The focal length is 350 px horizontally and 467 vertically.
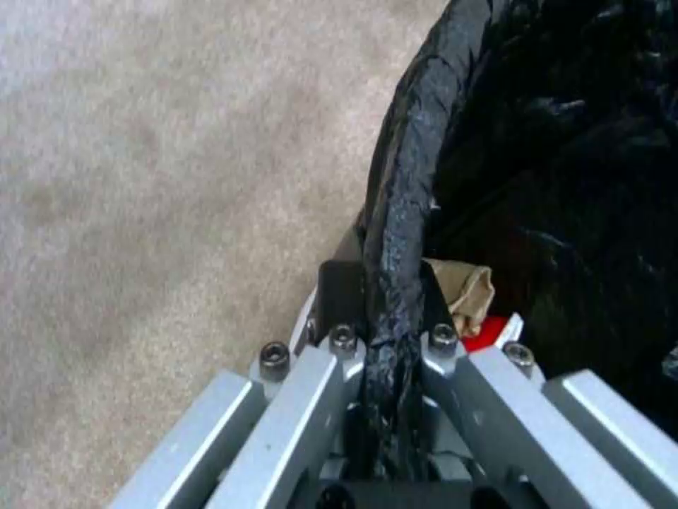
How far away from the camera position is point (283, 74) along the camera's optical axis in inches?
16.53

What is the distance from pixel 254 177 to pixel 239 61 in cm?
11.4

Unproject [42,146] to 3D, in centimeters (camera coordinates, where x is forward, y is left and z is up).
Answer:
(31.0, 27.0, 7.3)

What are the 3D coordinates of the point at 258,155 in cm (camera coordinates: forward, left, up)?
(38.3, 8.9, 8.2)

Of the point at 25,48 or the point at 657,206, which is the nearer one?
the point at 657,206

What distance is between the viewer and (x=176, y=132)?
0.36 metres

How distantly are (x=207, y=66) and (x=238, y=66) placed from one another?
35 millimetres

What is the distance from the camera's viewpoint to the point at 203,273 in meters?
0.33

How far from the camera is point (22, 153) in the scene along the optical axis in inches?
11.96

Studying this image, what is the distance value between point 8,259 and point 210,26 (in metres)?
0.27

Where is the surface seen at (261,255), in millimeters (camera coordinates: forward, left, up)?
(356, 79, -2)

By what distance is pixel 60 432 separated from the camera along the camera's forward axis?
0.27 metres

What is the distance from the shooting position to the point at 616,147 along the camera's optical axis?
7.22 inches

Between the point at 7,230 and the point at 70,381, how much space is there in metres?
0.11

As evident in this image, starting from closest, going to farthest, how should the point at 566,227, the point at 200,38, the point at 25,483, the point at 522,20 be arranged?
the point at 522,20, the point at 566,227, the point at 25,483, the point at 200,38

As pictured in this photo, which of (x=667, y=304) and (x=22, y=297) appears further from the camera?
(x=22, y=297)

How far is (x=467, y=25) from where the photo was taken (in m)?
0.12

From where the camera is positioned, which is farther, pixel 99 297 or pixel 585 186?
pixel 99 297

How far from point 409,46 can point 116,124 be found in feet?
1.28

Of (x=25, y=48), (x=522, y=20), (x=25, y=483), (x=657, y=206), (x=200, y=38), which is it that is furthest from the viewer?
(x=200, y=38)

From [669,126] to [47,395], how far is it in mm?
430

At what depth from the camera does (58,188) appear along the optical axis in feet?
1.01

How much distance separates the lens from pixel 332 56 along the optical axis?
45.3 cm
